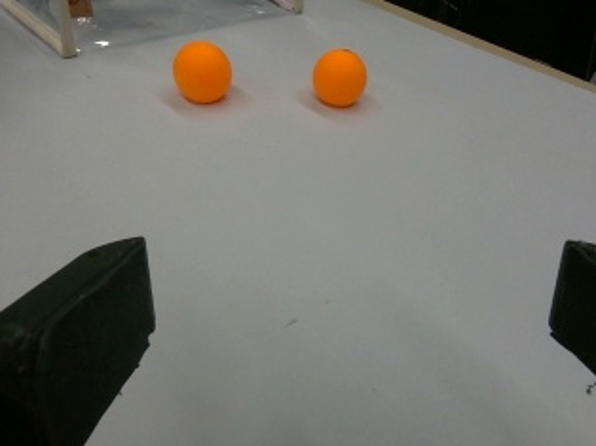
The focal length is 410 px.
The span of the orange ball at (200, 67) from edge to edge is 3.7 cm.
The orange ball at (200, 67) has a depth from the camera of 26.9 cm.
